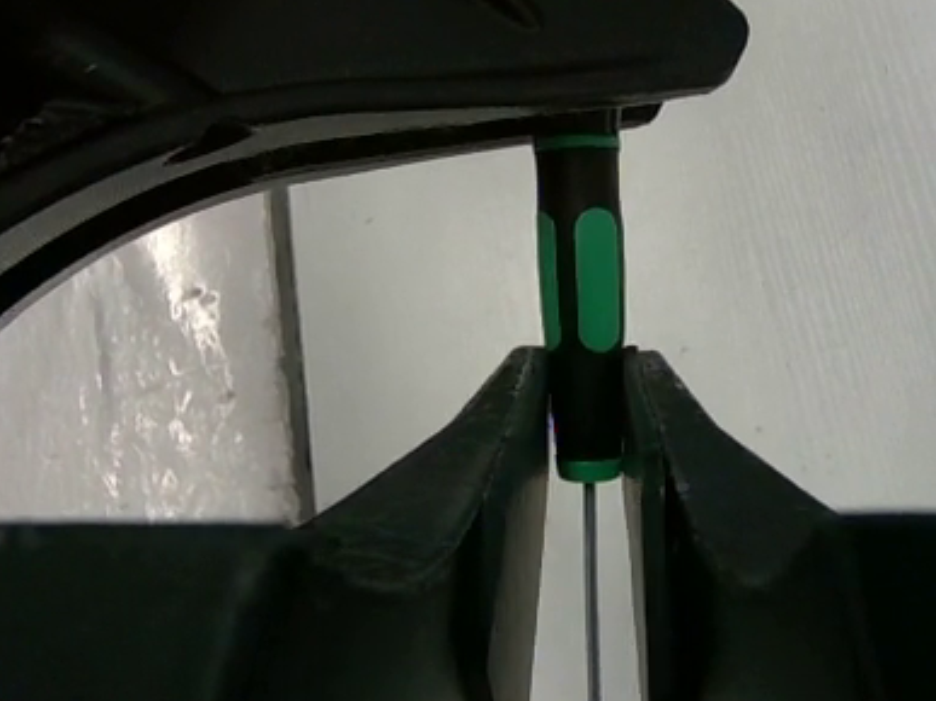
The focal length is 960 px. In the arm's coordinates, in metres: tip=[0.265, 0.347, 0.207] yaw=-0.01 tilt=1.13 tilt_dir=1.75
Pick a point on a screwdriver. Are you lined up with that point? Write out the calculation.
Screwdriver: pixel (579, 221)
Spot straight below the gripper: (584, 368)
Offset right in the picture ~ 0.006 m
Offset up in the picture ~ 0.020 m
Picture right, in the arm's axes = (cos(yaw), sin(yaw)) = (cos(-0.01), sin(-0.01)) = (1.000, -0.010)
Picture up, in the arm's axes = (-sin(yaw), cos(yaw)) = (0.010, 1.000)
Move = offset right * picture right + offset up * picture up = 0.006 * (1.000, -0.010) + 0.020 * (0.010, 1.000) = (0.006, 0.020) m
Target = tip + move = (0.265, 0.347) + (0.006, 0.020) = (0.271, 0.367) m
Length of the move = sqrt(0.006**2 + 0.020**2) = 0.021 m
Lined up (within 0.02 m)? 0.021 >= 0.02, so no
